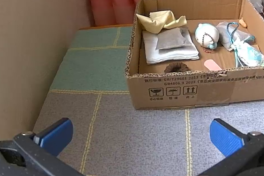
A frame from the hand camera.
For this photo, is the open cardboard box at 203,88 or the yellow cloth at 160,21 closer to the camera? The open cardboard box
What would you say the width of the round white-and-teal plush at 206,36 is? 4.7 centimeters
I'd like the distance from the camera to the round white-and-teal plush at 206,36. 36.9 centimeters
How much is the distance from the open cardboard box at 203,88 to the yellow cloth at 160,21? 17.8 centimeters
